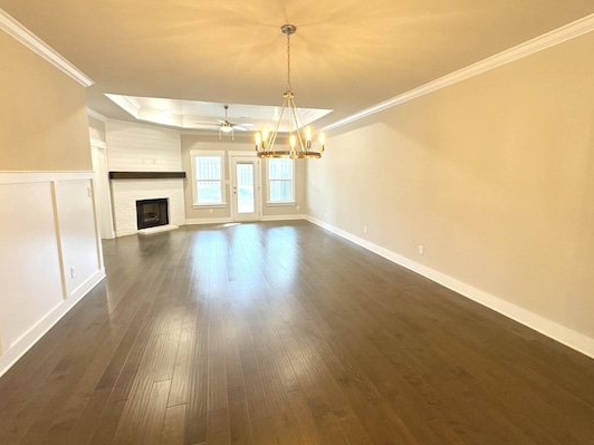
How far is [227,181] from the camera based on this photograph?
8336 millimetres

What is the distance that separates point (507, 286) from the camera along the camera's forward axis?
297cm

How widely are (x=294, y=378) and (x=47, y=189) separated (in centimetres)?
290

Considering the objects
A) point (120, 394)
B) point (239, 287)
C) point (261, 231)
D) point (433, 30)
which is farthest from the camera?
point (261, 231)

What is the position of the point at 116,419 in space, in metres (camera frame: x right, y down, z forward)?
(-1.08, 1.18, 1.75)

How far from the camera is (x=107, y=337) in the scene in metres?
2.61

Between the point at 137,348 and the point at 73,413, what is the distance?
65 centimetres

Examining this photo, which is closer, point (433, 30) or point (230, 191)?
point (433, 30)

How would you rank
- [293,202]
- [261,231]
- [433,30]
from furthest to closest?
[293,202], [261,231], [433,30]

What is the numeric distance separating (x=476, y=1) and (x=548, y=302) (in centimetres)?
260

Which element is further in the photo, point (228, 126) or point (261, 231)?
point (261, 231)

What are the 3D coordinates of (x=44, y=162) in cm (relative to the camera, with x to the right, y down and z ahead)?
(-242, -58, 270)

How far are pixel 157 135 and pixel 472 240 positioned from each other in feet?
23.8

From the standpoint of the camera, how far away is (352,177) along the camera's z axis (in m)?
6.08

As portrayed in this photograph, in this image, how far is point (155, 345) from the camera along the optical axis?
8.16 feet

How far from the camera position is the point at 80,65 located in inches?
119

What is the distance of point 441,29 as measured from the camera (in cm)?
232

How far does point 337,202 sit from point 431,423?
538cm

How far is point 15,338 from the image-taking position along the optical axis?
7.53ft

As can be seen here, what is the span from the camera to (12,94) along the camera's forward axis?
7.45 feet

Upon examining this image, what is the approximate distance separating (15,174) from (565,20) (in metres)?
4.55

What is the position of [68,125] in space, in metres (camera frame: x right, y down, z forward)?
(-2.58, -1.11, 3.18)

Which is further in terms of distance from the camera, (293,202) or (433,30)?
(293,202)
